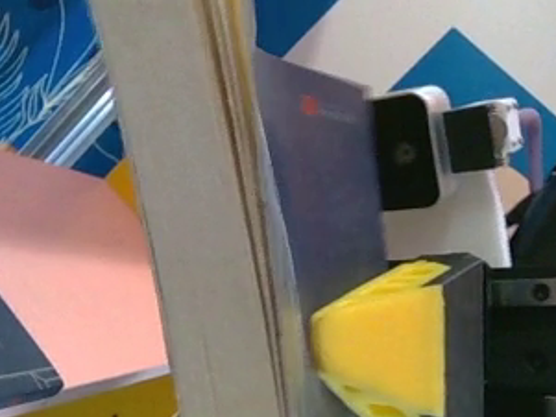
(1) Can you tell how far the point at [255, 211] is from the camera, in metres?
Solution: 0.054 m
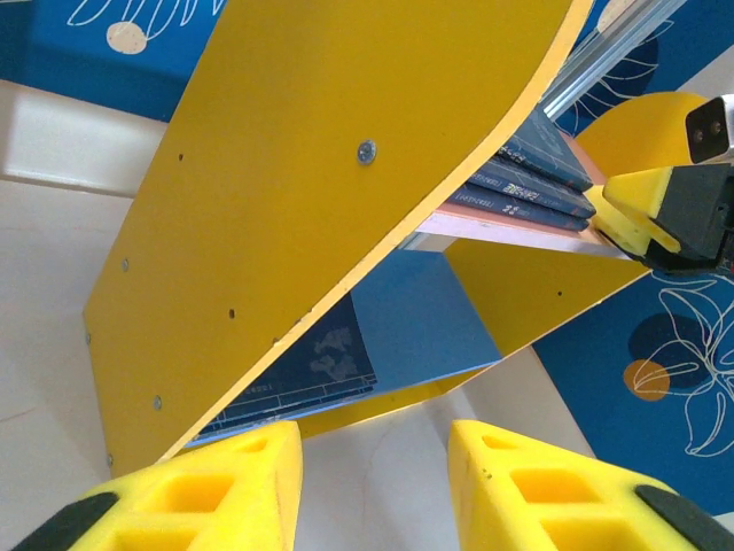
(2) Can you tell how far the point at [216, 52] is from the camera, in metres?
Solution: 0.281 m
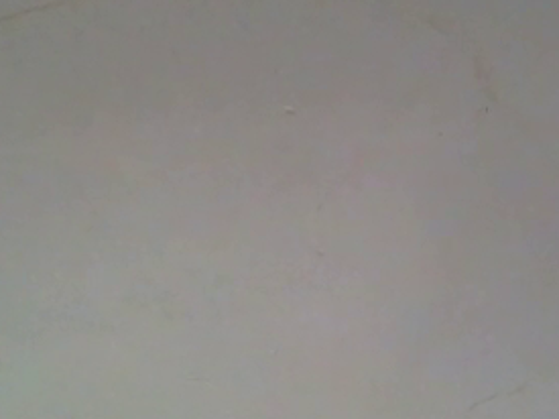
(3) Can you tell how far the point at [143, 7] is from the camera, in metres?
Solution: 0.193 m
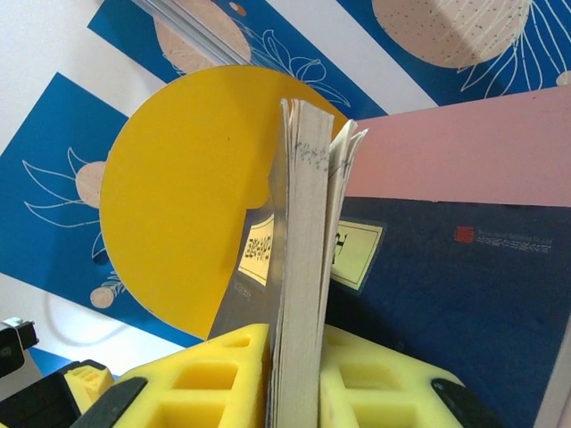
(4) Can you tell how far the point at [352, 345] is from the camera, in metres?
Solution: 0.076 m
